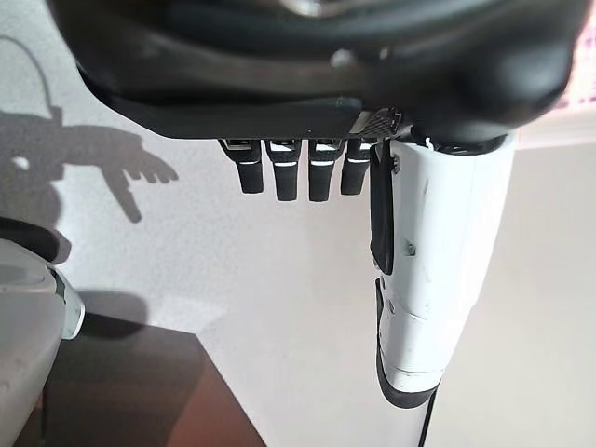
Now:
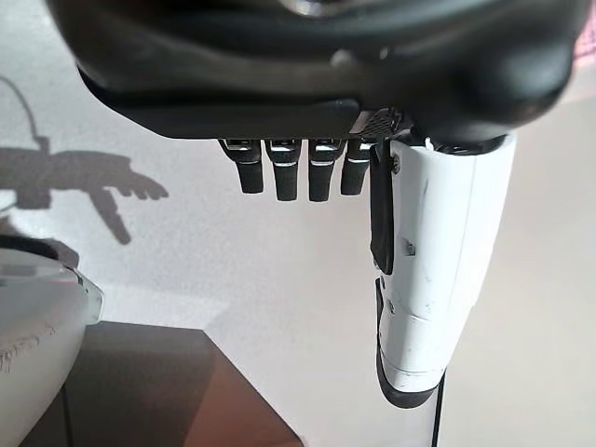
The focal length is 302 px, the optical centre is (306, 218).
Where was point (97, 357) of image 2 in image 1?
[84, 352]
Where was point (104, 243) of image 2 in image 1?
[109, 235]
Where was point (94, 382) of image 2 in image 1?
[77, 380]
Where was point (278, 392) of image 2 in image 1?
[264, 406]
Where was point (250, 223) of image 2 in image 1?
[257, 230]
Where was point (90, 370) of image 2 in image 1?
[75, 366]
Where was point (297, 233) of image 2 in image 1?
[303, 245]
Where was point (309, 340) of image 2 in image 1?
[302, 356]
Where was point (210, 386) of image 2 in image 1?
[195, 396]
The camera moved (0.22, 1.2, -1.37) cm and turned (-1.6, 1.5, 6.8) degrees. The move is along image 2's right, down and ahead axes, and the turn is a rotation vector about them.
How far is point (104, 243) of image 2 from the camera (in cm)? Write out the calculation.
Match in image 1: (109, 235)
Lens distortion: small
With the camera's turn undone = (109, 235) rotated by (1.6, -1.5, -6.8) degrees = (101, 251)
Shift in y = 251 - 243 = 8 px, too small to triangulate
Depth ≈ 55.1 cm
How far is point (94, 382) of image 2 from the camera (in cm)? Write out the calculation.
Match in image 1: (77, 380)
Lens distortion: small
With the camera's turn undone = (77, 380) rotated by (1.6, -1.5, -6.8) degrees = (89, 399)
Shift in y = 399 - 382 = 17 px
Pixels from centre = 399 - 218 = 181 px
Depth = (focal length * move down - pixels from centre * move ahead) / shift = (302 * 1.2 - 181 * (-1.37)) / 17 = (362.4 - (-247.97)) / 17 = 610.37 / 17 = 35.9 cm
